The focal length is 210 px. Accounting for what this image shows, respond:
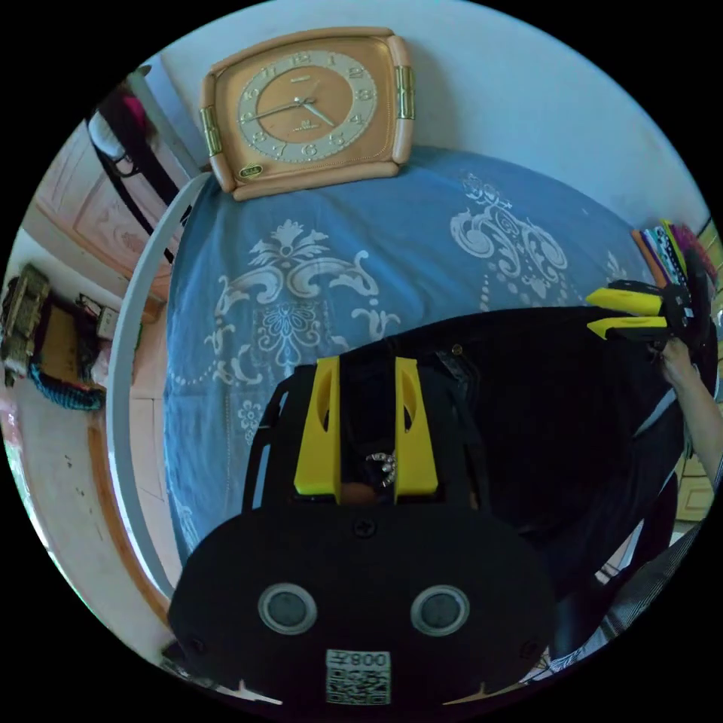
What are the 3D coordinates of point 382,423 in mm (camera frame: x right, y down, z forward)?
(18, 56, 204)

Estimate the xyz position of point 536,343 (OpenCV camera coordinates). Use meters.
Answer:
(0.214, -0.029, 0.211)

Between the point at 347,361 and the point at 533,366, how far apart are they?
0.22 m

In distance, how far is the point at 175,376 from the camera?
0.24 m

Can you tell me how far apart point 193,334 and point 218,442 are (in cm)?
16.5

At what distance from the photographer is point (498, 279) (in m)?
0.25

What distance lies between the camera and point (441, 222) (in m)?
0.27

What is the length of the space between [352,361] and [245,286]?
20.6 cm

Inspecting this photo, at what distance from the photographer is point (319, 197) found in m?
0.30

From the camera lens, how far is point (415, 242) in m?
0.27

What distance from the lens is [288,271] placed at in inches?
10.56

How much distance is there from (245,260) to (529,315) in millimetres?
412

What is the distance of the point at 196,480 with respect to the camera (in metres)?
0.21

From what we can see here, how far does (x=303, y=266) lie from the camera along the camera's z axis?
0.883ft

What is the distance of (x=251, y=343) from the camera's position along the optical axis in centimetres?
24.9

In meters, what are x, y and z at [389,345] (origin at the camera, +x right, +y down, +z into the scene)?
(0.025, -0.021, 0.208)

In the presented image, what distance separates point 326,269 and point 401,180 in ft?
0.81

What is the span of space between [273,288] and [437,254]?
0.762 ft

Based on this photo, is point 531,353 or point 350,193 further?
point 350,193
